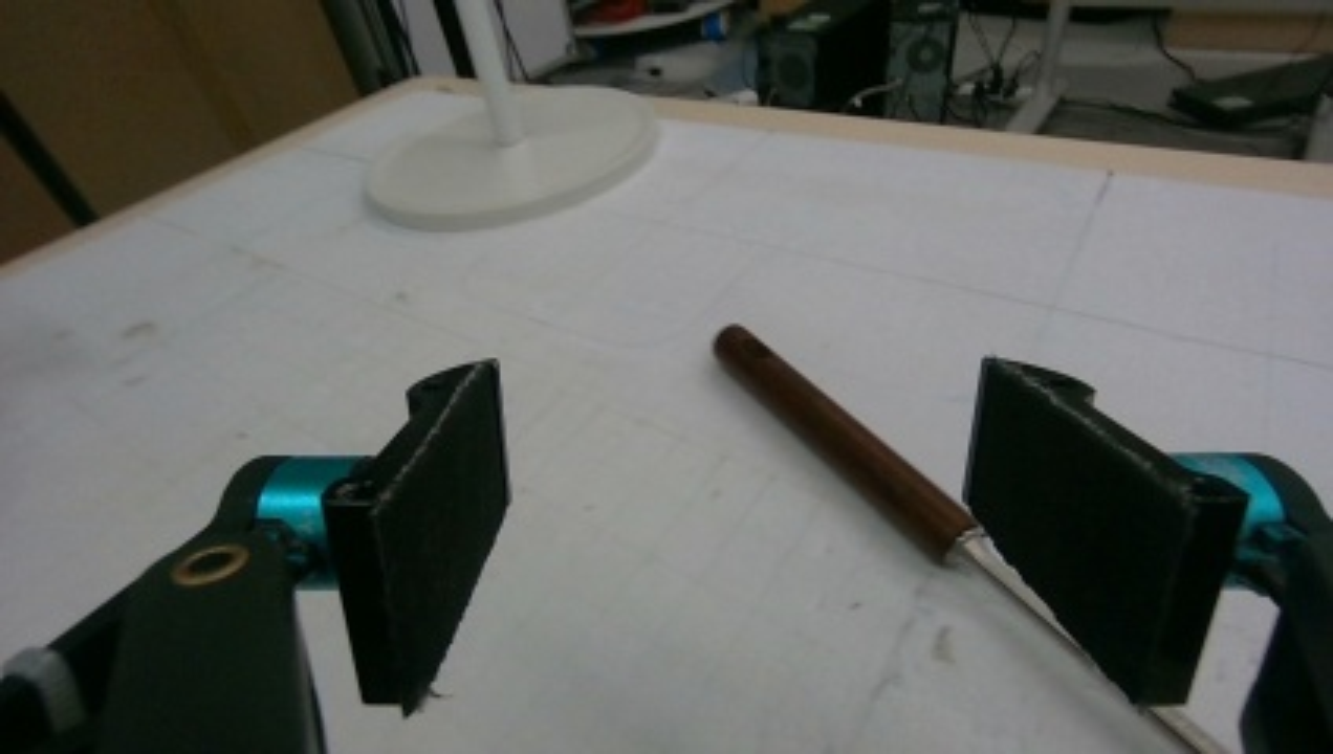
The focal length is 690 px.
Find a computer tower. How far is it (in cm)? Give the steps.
Pixel: (922, 36)
Opposite edges: (891, 56), (951, 62)
Span in pixels = √((951 - 891)² + (62 - 56)²) = 60 px
Physical span ≈ 13.6 cm
Depth = focal length × physical span / span in pixels = 690 × 13.6 / 60 = 156.4 cm
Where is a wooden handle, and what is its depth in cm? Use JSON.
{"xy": [872, 466], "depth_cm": 21.7}
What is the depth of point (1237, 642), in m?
0.17
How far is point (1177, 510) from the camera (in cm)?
6.4
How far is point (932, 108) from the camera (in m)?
1.66
